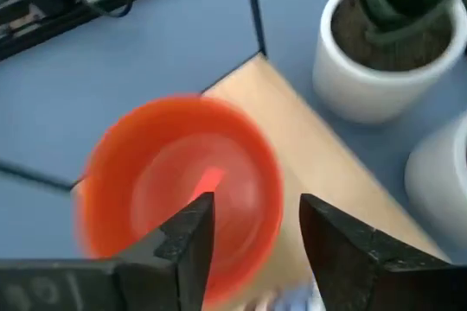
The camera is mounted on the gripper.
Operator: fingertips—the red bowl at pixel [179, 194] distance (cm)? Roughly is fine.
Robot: Distance is 10 centimeters.
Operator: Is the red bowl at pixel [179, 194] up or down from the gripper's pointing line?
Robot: Shift down.
